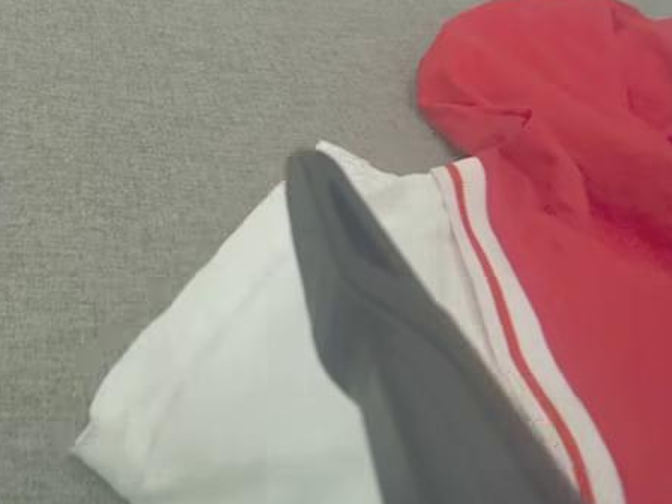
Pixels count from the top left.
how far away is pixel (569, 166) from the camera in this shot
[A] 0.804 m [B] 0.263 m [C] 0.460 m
B

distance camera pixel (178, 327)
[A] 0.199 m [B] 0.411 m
A

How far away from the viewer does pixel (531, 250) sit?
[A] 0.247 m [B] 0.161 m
A

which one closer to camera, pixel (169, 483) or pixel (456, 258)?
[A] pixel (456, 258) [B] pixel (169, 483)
B

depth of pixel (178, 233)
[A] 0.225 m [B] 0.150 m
A

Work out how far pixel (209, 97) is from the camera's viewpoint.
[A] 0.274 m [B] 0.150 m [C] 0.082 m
A

